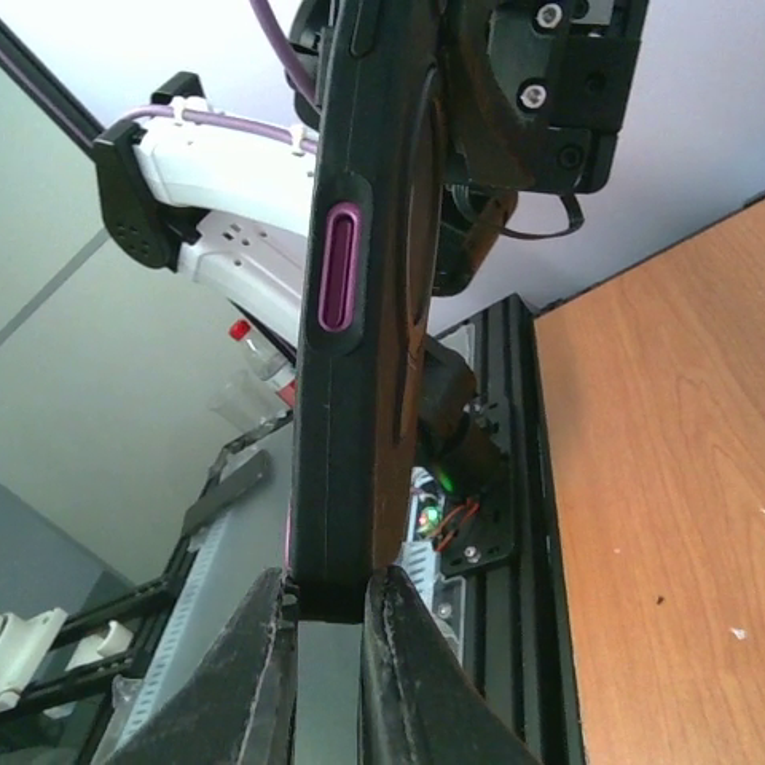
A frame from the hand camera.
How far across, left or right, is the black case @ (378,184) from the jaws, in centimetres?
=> Right: 0.6 centimeters.
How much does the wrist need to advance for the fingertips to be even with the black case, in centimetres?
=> About 3.0 centimeters.
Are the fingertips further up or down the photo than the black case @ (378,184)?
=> Down.
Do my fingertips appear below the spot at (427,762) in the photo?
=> No.
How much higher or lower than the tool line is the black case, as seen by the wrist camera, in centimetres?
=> Up: 5.5 centimeters.
